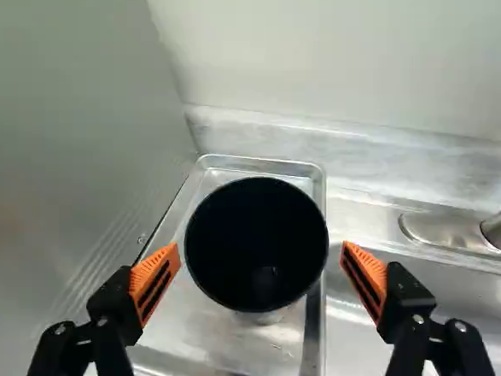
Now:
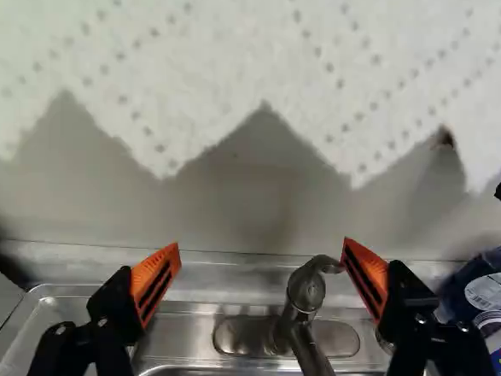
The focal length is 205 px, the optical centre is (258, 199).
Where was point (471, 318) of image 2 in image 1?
out of view
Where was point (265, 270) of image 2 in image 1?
[481, 158]
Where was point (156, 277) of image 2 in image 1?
on the gripper
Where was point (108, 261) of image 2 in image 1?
[289, 128]
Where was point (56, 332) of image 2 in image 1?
on the gripper
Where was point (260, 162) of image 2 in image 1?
out of view
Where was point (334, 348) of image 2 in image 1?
out of view
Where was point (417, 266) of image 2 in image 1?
out of view
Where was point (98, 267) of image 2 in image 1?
[275, 137]
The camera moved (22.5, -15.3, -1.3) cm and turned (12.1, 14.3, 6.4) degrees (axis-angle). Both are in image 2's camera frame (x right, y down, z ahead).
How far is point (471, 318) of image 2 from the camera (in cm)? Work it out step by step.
Match in image 1: out of view, so can't triangulate
Estimated depth: about 35.8 cm
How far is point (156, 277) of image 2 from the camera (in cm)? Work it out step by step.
Match in image 1: it moves with the camera, so can't triangulate
Estimated depth: about 14.3 cm
